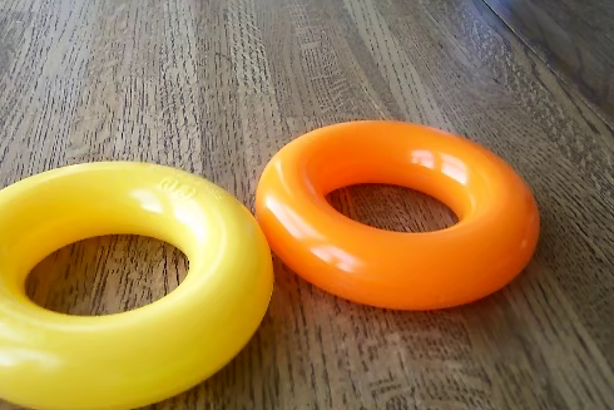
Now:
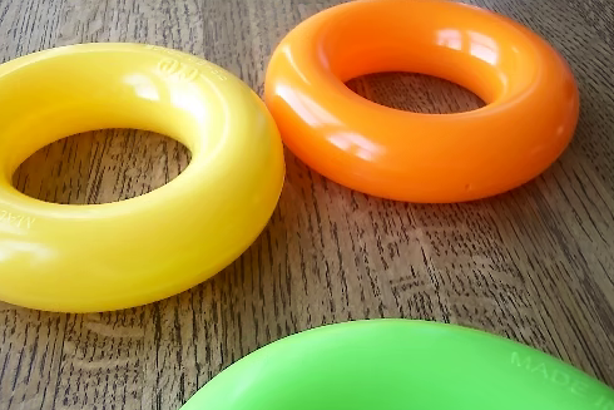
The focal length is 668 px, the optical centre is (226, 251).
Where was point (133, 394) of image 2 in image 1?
out of view
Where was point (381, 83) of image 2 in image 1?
[362, 193]
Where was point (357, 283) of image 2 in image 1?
[340, 386]
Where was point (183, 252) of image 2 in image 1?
[180, 361]
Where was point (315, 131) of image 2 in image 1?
[300, 243]
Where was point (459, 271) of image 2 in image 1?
[432, 375]
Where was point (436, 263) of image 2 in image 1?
[412, 367]
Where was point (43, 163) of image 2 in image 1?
[52, 267]
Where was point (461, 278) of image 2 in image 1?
[435, 383]
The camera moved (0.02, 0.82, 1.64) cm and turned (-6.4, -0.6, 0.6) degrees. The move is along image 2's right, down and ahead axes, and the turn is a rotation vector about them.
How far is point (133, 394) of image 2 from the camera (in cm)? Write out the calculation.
Same point in image 1: out of view, so can't triangulate
Depth by eye ≈ 13.7 cm
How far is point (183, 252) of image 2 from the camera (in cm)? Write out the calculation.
Same point in image 1: (180, 361)
Lens distortion: small
Corrected for the turn = (180, 361) rotated by (6.4, 0.6, -0.6) degrees = (188, 286)
Parallax in y = 286 − 252 = 34 px
Pixels from centre = 286 − 251 = 35 px
Depth = (focal length × move down − pixels from centre × move ahead) / parallax = (668 × 0.82 − 35 × 1.64) / 34 = (547.76 − 57.4) / 34 = 490.36 / 34 = 14.4 cm
